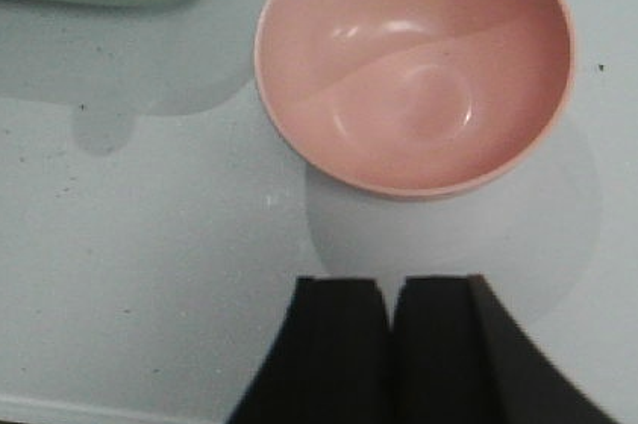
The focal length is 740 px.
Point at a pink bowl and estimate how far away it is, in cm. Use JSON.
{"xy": [414, 50], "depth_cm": 36.1}
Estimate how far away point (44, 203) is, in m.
0.354
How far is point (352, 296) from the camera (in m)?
0.104
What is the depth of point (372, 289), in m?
0.107
